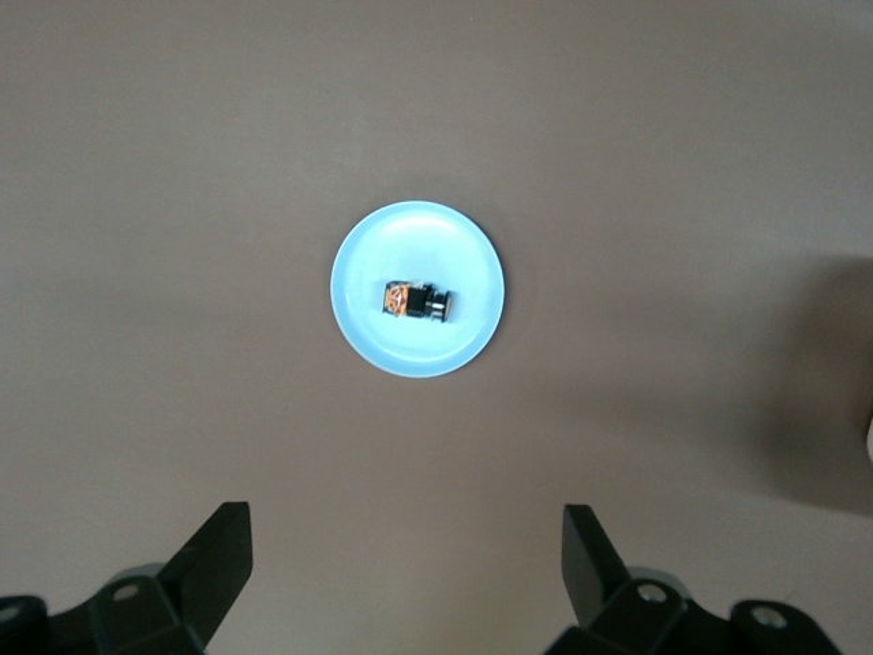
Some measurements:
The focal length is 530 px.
In the camera's frame, with x forward, y right, z down, what is the (x, y, z) position of the orange switch in inches?
(21.4, -1.0, -1.3)
